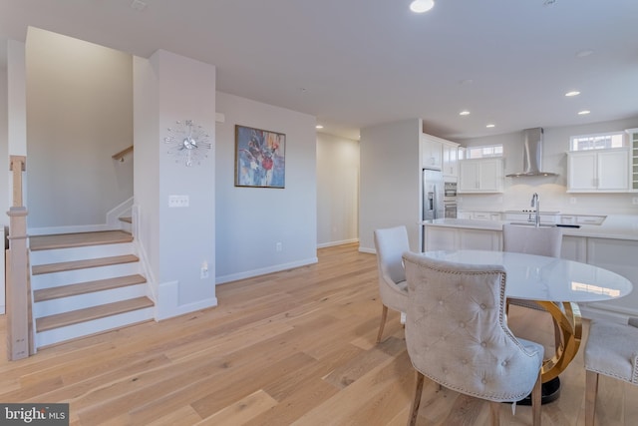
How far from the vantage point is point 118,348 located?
2.39m

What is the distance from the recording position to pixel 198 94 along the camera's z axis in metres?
3.15

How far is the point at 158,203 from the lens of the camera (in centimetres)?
294

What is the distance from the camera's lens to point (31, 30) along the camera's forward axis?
12.4 feet

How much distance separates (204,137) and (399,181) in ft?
12.4

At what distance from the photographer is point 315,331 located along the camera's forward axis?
2.69m

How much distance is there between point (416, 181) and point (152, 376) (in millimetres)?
4851

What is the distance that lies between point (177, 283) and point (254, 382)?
5.06 feet

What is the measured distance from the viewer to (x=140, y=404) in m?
1.75

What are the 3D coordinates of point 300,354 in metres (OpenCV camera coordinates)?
(-0.14, 1.09, 2.31)

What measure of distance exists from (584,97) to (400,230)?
3.79 metres

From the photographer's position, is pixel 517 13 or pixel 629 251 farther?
pixel 629 251

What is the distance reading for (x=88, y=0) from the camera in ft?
7.04

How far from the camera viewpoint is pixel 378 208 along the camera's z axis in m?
6.12

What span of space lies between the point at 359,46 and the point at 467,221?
2.67m

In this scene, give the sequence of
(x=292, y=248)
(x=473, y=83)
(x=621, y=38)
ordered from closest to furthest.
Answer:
1. (x=621, y=38)
2. (x=473, y=83)
3. (x=292, y=248)

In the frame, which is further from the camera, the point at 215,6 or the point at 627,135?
the point at 627,135

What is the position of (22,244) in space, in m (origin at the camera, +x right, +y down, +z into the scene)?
(-2.23, 0.24, 2.26)

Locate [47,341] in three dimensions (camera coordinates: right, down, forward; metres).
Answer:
(-2.18, 1.03, 2.42)

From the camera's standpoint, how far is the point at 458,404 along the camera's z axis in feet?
5.79

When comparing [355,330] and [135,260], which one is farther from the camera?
[135,260]

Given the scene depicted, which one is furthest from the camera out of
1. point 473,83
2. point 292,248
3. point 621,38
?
point 292,248

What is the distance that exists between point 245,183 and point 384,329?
2.77 metres
